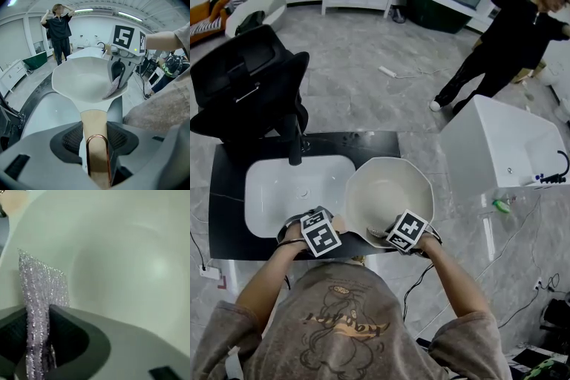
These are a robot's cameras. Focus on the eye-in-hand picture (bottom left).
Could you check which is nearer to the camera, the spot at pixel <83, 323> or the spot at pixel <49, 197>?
The spot at pixel <83, 323>
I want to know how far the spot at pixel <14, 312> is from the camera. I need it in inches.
2.9 in
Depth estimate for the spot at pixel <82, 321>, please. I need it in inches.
3.3 in
